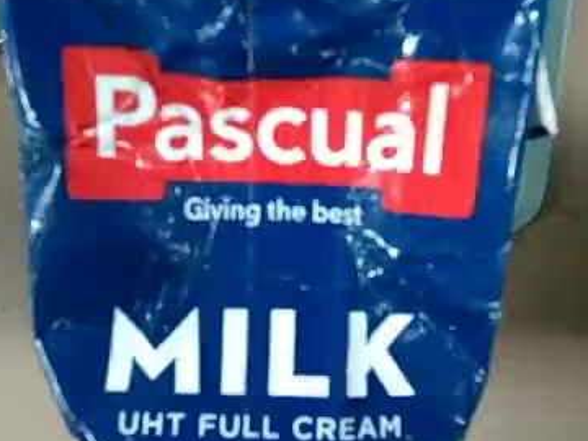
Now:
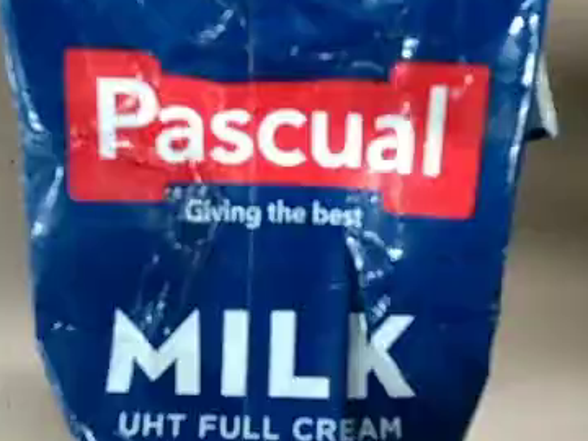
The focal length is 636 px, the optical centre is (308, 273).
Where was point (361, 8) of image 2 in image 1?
moved
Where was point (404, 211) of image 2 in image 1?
moved
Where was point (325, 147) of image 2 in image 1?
moved
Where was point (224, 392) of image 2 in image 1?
moved
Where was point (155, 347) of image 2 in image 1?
moved
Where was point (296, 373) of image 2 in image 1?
moved
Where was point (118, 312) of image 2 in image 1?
moved
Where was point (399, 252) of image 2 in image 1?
moved
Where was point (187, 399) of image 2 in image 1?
moved
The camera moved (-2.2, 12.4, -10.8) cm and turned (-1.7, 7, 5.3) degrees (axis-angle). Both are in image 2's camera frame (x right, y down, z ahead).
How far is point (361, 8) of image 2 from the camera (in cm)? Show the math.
Match in image 1: it moved, so can't triangulate
Depth by eye ≈ 7.0 cm
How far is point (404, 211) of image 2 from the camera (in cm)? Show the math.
Match in image 1: it moved, so can't triangulate
Depth by eye ≈ 7.6 cm
